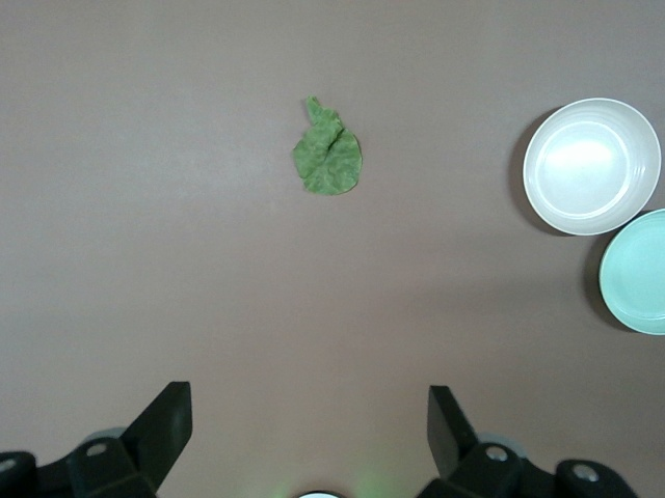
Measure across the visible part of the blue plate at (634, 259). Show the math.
Real span ≈ 16.6 cm
Edge pixels: (632, 222), (632, 328)
Span in pixels = 328 − 222 = 106 px
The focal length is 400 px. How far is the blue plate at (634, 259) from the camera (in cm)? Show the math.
Depth = focal length × real span ÷ span in pixels = 400 × 16.6 ÷ 106 = 62.6 cm
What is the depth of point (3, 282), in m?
0.676
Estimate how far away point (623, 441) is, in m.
0.677
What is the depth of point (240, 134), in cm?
62.2
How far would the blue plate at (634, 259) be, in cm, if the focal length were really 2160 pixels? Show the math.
Depth = focal length × real span ÷ span in pixels = 2160 × 16.6 ÷ 106 = 338.3 cm
